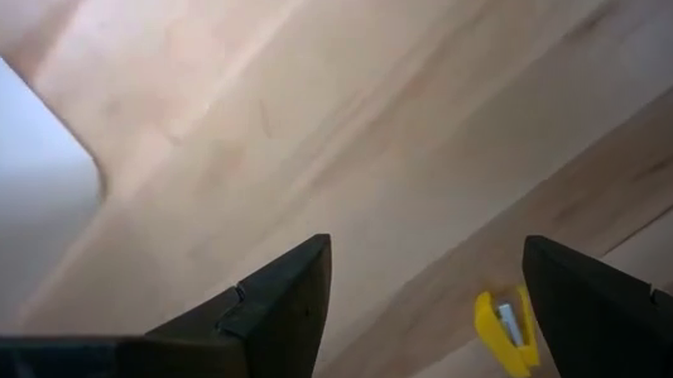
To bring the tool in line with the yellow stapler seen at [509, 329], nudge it right.
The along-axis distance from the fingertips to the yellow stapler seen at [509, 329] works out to 6.1 cm.
